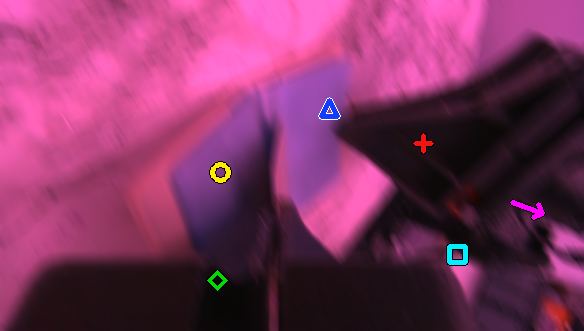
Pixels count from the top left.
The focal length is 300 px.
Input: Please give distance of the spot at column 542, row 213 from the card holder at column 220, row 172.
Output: 0.182 meters
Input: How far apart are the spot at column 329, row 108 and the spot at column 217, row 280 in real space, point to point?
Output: 0.161 meters
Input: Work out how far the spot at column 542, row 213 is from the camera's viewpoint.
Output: 0.171 meters
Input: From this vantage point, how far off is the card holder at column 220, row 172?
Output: 0.133 meters
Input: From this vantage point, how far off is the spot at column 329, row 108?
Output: 0.187 meters
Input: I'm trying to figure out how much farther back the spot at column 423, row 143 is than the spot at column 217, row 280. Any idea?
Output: 0.138 meters
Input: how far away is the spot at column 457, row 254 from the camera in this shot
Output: 0.333 meters
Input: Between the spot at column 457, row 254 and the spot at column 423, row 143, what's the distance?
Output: 0.220 meters
